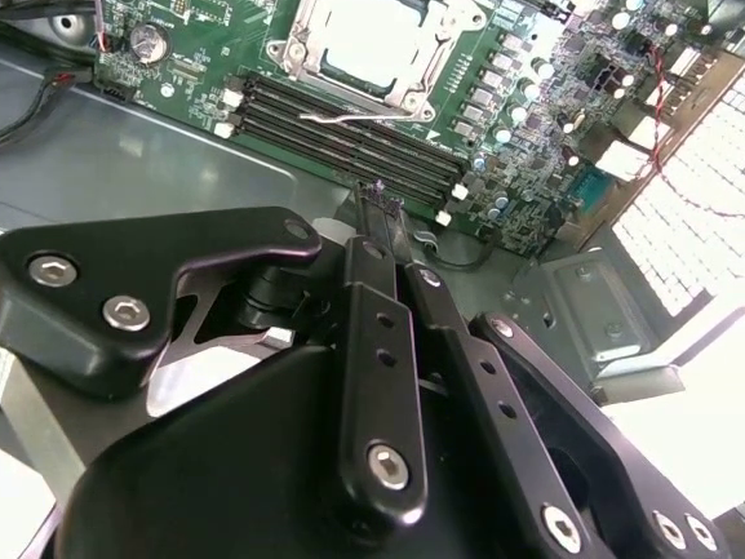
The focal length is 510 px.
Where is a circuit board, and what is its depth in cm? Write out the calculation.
Position in the image: (418, 67)
Edges: (122, 97), (638, 97)
Span in the image = 638 − 122 = 516 px
Actual span ≈ 29.3 cm
Distance from the camera = focal length × actual span / span in the image = 510 × 29.3 / 516 = 29.0 cm
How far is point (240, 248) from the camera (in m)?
0.101
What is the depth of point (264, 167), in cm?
31.3
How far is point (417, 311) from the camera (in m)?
0.114
